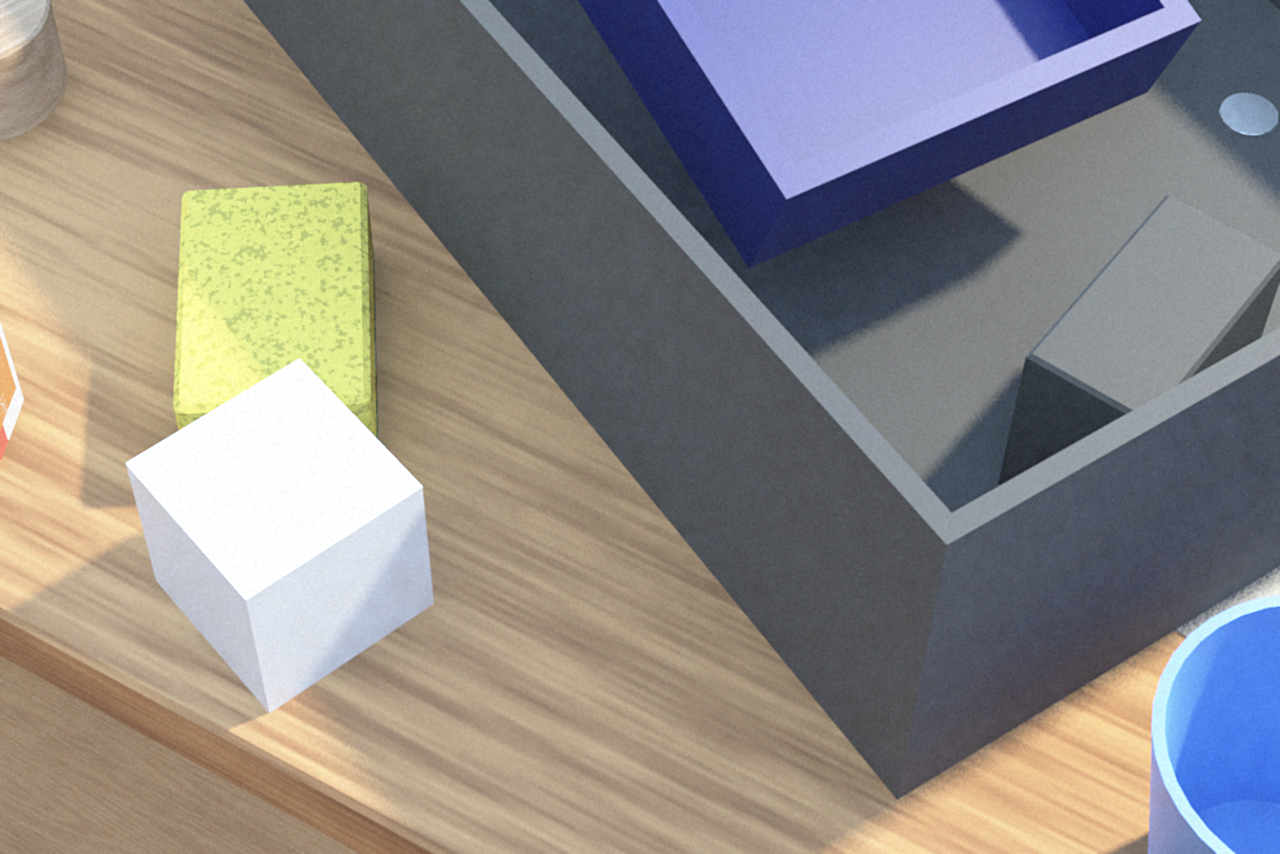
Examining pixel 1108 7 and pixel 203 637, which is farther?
pixel 1108 7

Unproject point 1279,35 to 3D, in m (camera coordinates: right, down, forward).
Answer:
(0.217, -0.133, 0.835)

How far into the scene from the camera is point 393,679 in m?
0.680

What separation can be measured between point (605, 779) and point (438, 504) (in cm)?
10.3

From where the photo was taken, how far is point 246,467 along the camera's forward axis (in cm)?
65.4

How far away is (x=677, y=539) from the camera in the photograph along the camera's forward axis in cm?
71.0

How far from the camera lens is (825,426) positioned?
0.591 meters

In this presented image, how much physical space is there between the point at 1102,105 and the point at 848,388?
113 mm

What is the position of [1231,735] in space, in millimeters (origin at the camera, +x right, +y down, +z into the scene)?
(153, 80, 635)

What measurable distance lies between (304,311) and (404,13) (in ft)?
0.299

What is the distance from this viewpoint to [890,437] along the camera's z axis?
0.729m

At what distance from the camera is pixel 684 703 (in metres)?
0.677

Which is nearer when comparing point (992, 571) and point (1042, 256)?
point (992, 571)

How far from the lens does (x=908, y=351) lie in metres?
0.749

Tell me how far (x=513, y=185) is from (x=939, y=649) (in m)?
0.191

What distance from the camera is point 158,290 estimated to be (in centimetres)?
76.5
